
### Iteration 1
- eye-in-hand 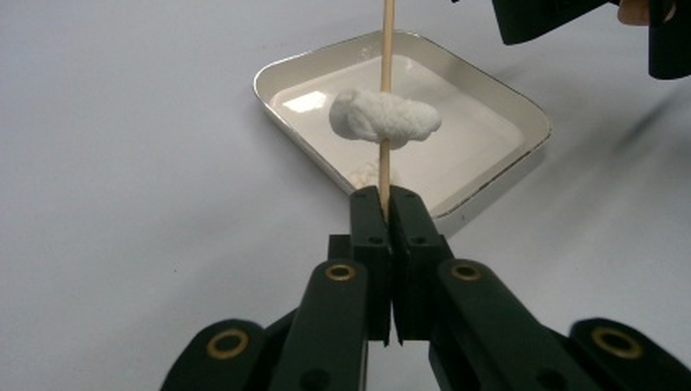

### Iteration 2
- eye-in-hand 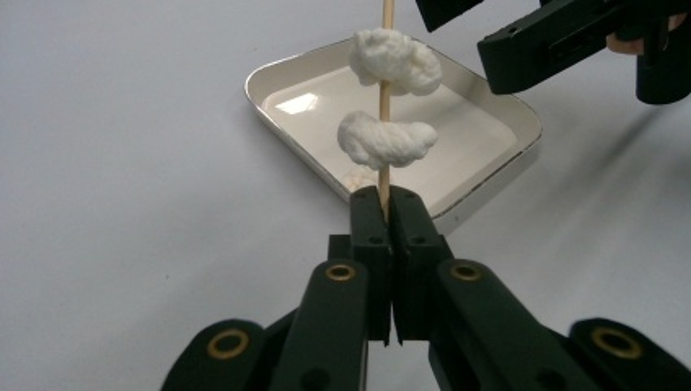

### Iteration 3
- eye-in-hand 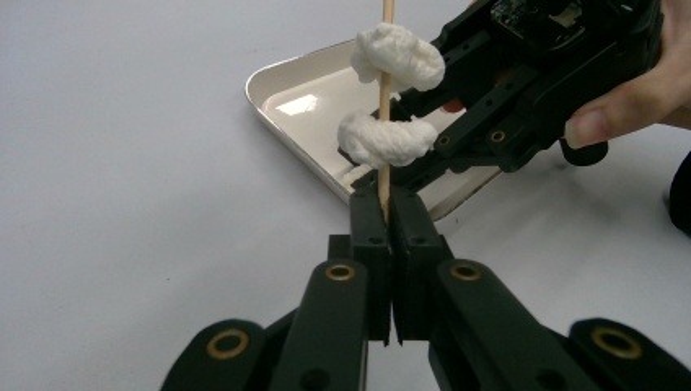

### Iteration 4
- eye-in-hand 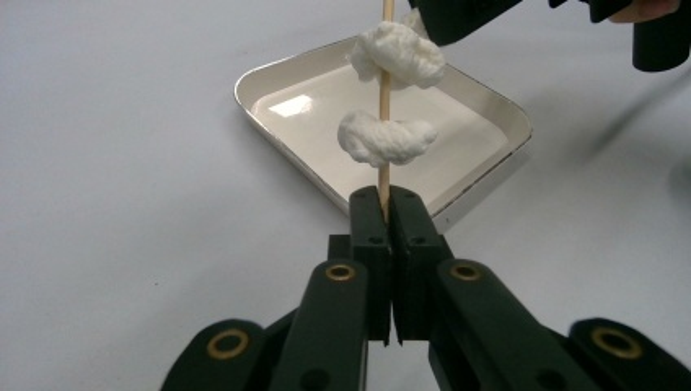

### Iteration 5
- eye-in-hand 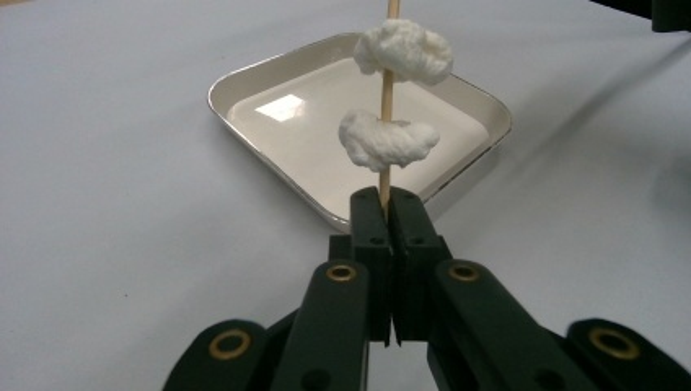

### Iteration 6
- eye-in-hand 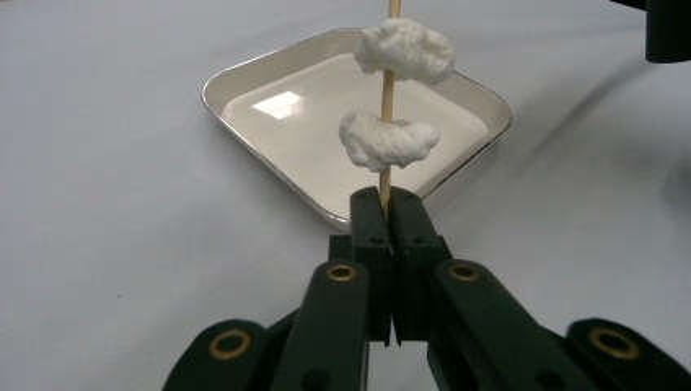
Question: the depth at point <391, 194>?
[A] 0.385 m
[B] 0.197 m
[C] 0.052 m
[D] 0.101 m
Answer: [D] 0.101 m

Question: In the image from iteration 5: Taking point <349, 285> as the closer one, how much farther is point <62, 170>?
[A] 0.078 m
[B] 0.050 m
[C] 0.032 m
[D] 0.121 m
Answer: [D] 0.121 m

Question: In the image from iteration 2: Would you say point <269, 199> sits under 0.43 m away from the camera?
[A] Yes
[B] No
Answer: [A] Yes

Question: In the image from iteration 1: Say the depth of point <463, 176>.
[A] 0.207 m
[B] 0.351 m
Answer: [A] 0.207 m

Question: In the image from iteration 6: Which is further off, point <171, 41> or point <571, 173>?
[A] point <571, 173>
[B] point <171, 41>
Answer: [B] point <171, 41>

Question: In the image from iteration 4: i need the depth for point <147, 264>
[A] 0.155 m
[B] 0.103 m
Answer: [A] 0.155 m

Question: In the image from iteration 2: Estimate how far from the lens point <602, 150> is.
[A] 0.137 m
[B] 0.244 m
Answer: [B] 0.244 m

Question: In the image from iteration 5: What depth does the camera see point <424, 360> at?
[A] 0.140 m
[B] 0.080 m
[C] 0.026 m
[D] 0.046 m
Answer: [A] 0.140 m

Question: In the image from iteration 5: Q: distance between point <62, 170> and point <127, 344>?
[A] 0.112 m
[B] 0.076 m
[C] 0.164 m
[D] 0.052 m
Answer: [A] 0.112 m

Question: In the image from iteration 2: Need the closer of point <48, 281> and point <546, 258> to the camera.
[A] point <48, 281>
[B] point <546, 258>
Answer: [A] point <48, 281>

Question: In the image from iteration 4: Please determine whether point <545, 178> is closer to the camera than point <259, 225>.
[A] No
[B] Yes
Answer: [A] No

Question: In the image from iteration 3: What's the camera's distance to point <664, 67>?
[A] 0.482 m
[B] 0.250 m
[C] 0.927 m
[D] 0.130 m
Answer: [D] 0.130 m

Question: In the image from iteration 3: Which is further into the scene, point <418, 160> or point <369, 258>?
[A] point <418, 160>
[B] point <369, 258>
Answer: [A] point <418, 160>

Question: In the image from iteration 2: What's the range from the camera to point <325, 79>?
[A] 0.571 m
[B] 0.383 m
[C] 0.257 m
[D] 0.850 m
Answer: [C] 0.257 m

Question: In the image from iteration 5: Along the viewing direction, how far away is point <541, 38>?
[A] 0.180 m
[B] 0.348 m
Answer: [B] 0.348 m

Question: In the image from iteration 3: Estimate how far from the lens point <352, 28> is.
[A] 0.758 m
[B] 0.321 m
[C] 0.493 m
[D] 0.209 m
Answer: [B] 0.321 m

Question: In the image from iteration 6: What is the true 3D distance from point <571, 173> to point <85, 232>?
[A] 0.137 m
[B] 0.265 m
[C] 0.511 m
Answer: [B] 0.265 m

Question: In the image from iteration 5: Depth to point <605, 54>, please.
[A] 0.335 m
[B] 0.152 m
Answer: [A] 0.335 m

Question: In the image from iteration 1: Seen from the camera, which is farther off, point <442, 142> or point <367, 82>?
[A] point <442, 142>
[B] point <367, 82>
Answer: [B] point <367, 82>

